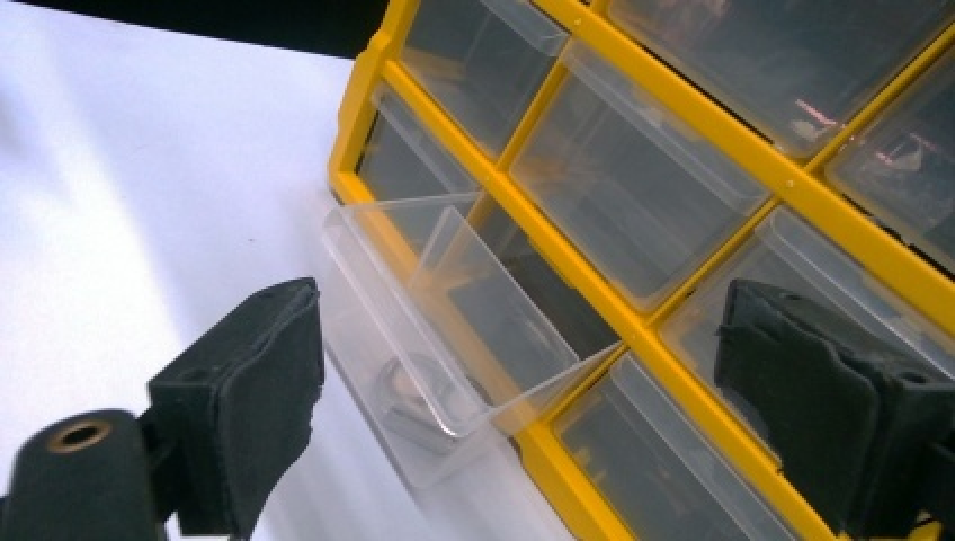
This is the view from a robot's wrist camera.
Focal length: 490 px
The physical width of the drawer seen at 634,185 comes out to 109 mm.
